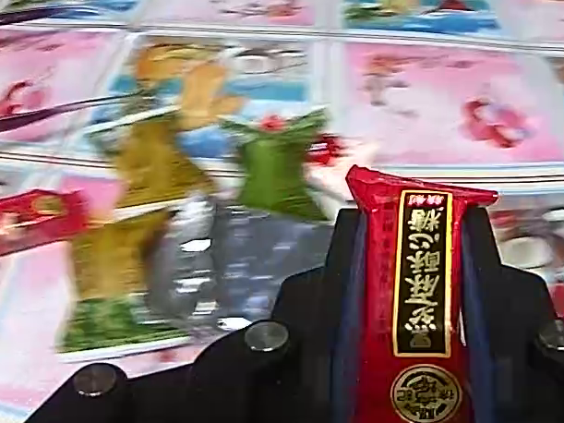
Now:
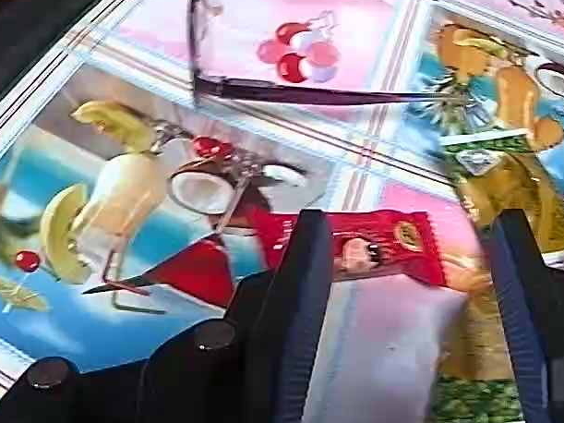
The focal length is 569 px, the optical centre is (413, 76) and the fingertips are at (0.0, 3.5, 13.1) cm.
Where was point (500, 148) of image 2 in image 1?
[136, 124]
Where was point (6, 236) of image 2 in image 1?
out of view
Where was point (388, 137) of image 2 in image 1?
[72, 144]
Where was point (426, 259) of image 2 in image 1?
[66, 223]
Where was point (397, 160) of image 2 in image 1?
[76, 159]
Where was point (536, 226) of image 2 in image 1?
[147, 175]
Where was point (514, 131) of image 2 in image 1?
[165, 111]
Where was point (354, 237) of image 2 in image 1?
[3, 213]
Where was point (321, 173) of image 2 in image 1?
[15, 182]
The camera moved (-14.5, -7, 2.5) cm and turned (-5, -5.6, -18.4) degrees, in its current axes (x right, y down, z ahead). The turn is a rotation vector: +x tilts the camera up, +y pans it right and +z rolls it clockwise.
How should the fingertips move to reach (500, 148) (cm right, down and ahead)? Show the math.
In image 1: (136, 124)
Lens distortion: too large to triangulate
Depth by eye ~ 24.1 cm
Right of the camera = (x - centre x) * depth / focal length = (500 - 413) * 24.1 / 569 = 3.7 cm
Down from the camera = (y - centre y) * depth / focal length = (148 - 76) * 24.1 / 569 = 3.0 cm
From the fingertips = (right, down, depth) - fingertips = (3.7, 3.0, 24.1) - (0.0, 3.5, 13.1) = (3.7, -0.5, 11.0) cm
Between the fingers? no
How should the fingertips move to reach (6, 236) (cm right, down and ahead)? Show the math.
In image 1: out of view, so can't triangulate
Depth by eye ~ 15.5 cm
Right of the camera ~ -14.1 cm
Down from the camera ~ 5.6 cm
From the fingertips = (right, down, depth) - fingertips = (-14.1, 5.6, 15.5) - (0.0, 3.5, 13.1) = (-14.1, 2.1, 2.4) cm
Between the fingers? no
